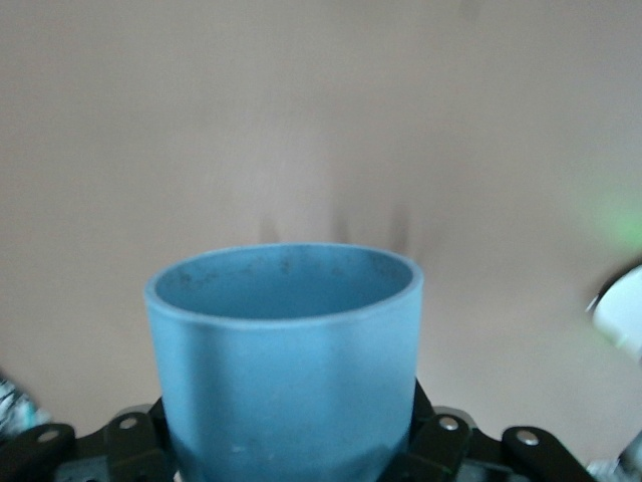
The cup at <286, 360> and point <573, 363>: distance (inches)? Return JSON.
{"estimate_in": 30.0}
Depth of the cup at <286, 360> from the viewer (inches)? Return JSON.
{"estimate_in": 3.0}
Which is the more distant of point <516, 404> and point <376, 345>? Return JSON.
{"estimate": "point <516, 404>"}
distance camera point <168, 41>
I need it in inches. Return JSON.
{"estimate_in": 13.3}
